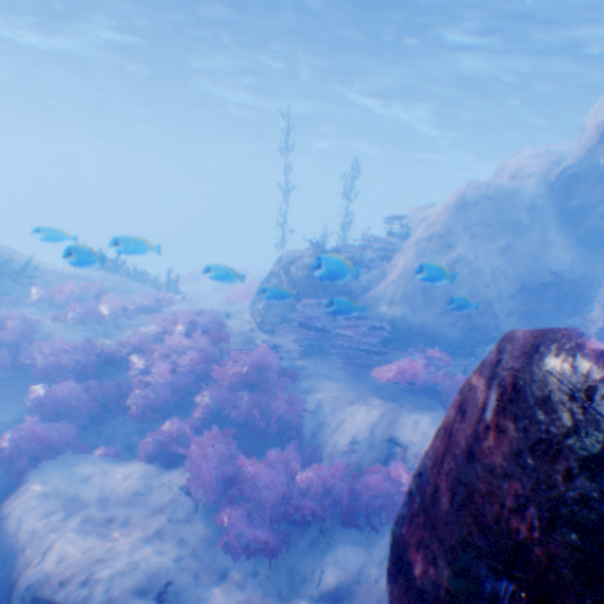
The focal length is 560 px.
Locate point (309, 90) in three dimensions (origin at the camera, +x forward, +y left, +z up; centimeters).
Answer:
(3276, -33, 1127)

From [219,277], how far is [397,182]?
5525cm

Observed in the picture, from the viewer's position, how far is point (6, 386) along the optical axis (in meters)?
11.8

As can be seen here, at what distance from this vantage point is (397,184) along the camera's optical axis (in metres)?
64.0

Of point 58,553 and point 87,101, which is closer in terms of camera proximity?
point 58,553

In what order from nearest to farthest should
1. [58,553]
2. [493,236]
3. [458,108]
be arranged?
[58,553] → [493,236] → [458,108]

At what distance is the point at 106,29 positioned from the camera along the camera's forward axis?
26.9 meters

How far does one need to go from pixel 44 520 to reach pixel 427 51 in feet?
77.4

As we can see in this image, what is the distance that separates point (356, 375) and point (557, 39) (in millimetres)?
17523

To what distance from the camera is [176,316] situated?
15510 millimetres

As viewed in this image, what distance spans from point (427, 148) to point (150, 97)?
65.9 feet

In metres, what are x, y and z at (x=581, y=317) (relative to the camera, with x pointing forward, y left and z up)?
(13.15, -6.44, -0.46)

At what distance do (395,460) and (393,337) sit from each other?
3353 millimetres

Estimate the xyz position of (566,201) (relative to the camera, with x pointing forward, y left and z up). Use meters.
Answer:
(15.81, -7.10, 2.57)

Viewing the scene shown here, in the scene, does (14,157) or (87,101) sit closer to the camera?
(87,101)

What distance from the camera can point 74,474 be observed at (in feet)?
31.8

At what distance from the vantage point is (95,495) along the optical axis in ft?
30.5

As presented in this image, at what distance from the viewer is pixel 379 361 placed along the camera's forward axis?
12.5m

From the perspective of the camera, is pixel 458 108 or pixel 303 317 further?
pixel 458 108

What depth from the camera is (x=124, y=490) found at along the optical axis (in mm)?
9321

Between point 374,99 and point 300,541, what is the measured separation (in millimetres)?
28851

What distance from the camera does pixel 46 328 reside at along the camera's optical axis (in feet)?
46.8

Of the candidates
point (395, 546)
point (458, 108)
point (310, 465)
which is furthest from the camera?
point (458, 108)
